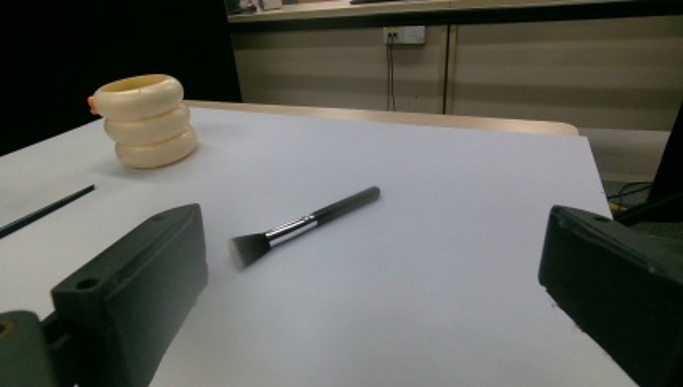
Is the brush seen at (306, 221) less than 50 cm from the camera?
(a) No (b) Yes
b
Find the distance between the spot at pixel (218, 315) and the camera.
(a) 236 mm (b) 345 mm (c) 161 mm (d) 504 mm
a
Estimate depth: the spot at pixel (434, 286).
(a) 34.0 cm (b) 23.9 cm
b
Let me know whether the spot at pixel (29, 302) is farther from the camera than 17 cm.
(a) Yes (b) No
a
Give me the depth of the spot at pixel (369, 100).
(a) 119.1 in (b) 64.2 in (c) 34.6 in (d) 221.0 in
b
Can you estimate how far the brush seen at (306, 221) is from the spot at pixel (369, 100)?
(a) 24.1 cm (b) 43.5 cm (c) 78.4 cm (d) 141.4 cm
d
